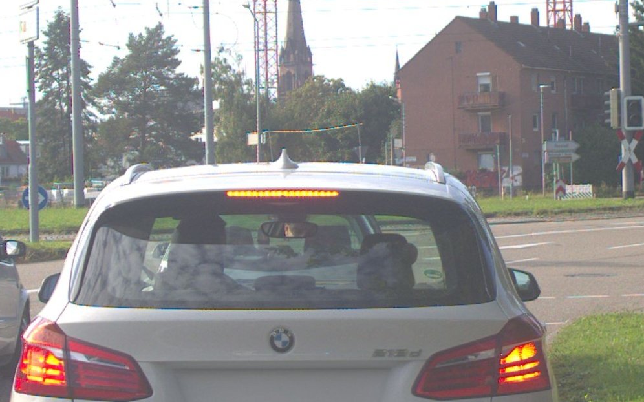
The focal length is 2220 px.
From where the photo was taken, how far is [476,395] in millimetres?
6563

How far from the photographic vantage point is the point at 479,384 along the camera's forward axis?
657 centimetres

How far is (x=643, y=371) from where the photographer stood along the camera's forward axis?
583 inches

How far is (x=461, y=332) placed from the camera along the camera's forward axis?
651cm
